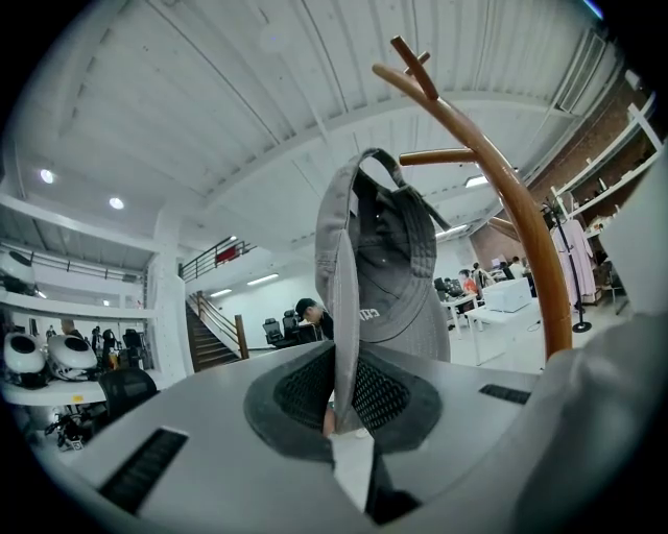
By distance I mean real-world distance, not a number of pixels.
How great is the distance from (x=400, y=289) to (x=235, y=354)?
186.16 inches

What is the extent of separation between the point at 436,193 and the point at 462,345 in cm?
287.4

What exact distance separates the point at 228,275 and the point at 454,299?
5.661 meters

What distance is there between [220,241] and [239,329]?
8.932 feet

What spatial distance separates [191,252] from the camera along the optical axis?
4.414 meters

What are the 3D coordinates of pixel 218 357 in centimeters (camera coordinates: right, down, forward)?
(-278.9, 218.4, 293.3)

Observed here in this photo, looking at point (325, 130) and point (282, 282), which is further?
point (282, 282)

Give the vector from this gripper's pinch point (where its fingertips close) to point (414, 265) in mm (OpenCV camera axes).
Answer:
(80, -54, 55)

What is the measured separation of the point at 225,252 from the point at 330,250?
17.974 ft

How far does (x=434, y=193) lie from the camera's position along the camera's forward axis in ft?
8.679

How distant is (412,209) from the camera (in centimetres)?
16.6

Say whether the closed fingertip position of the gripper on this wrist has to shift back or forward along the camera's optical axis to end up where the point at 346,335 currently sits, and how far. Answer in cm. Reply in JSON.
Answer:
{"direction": "back", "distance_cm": 2.2}

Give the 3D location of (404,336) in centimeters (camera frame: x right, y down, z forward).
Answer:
(6.6, 6.8, 13.8)

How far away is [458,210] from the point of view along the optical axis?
3.431m

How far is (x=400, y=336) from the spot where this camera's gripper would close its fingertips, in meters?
0.062

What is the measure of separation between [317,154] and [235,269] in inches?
151.93

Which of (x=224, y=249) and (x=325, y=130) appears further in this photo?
(x=224, y=249)

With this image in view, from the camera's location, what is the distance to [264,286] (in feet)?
14.151

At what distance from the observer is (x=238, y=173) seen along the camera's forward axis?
138.0cm

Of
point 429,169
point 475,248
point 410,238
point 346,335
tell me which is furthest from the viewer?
point 475,248

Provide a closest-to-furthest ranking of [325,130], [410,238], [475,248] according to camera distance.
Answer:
1. [410,238]
2. [325,130]
3. [475,248]

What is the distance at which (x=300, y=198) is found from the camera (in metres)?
2.161

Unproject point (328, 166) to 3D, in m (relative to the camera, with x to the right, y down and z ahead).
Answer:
(-0.089, -1.192, 1.696)

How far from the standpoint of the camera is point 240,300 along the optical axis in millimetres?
4421

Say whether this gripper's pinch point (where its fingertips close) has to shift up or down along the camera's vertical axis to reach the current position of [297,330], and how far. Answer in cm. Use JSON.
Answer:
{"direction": "down", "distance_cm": 144.8}

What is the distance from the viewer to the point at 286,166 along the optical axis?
1554mm

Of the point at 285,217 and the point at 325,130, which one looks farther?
the point at 285,217
